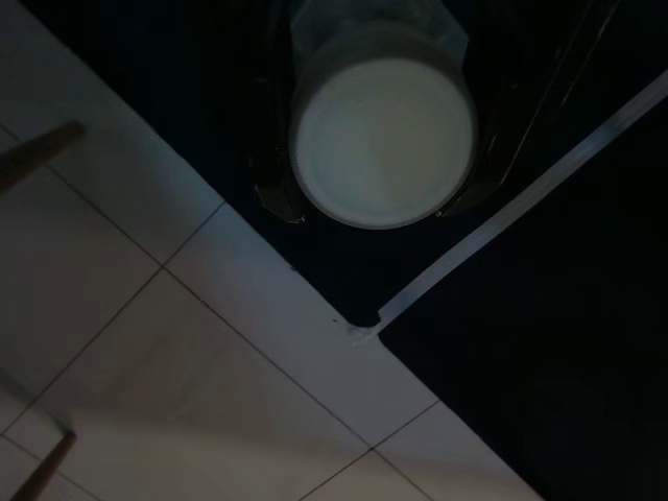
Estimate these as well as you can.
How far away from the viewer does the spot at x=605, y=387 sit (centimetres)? ~86.2 cm.
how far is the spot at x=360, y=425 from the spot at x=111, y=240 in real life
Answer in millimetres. ~662 mm.
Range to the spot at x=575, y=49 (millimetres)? ~63 mm.
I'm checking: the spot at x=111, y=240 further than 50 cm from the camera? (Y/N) Y.
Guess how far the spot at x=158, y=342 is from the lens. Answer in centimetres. ~88.6 cm.
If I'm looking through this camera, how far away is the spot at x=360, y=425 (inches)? ~36.7 in.
